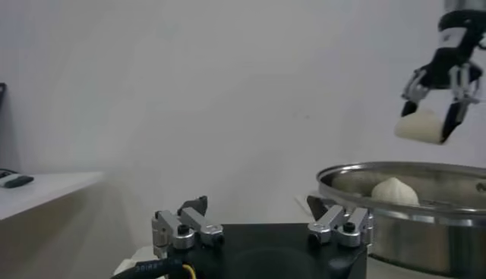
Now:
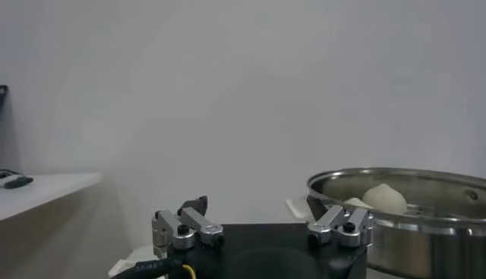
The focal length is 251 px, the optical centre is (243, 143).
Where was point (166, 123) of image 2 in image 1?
[168, 120]
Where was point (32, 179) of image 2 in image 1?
[32, 178]
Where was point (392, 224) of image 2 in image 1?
[406, 216]
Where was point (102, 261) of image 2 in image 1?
[104, 261]
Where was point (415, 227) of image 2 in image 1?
[431, 218]
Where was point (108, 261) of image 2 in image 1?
[113, 260]
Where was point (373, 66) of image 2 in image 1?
[377, 58]
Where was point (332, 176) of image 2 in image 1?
[342, 170]
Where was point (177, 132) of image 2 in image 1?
[179, 129]
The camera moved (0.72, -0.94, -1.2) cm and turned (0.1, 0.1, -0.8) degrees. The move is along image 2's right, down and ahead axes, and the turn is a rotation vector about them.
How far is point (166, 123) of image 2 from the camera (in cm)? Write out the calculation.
Match in image 1: (168, 120)
Lens distortion: small
With the camera's turn undone = (168, 120) rotated by (-0.1, -0.1, 0.8) degrees = (168, 119)
Disparity in y = 119 - 123 = -4 px, too small to triangulate
Estimated depth ≈ 67.8 cm
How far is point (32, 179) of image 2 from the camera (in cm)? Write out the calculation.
Match in image 1: (32, 178)
Lens distortion: small
With the camera's turn undone = (32, 178) rotated by (-0.1, -0.1, 0.8) degrees = (31, 176)
Disparity in y = 176 - 179 = -3 px, too small to triangulate
Estimated depth ≈ 54.6 cm
